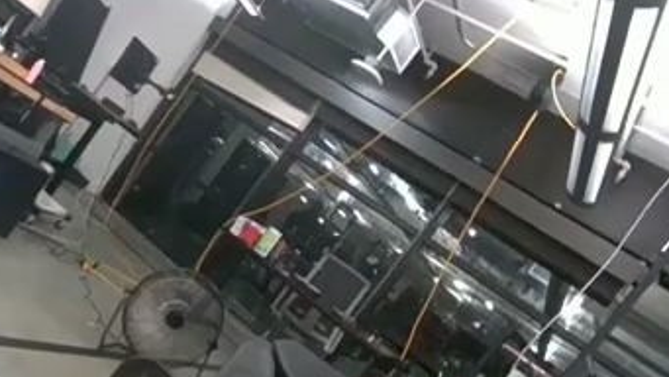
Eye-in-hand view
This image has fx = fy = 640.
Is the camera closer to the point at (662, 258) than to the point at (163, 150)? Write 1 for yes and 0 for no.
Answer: 1
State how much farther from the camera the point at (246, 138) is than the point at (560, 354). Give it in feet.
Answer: 3.1 ft
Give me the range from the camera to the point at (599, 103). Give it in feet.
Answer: 9.4 ft
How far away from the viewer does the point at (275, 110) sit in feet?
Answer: 15.9 ft
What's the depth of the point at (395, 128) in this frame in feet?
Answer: 15.2 ft
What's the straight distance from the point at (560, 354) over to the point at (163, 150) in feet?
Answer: 10.2 ft
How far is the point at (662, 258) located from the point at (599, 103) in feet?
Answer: 5.0 ft
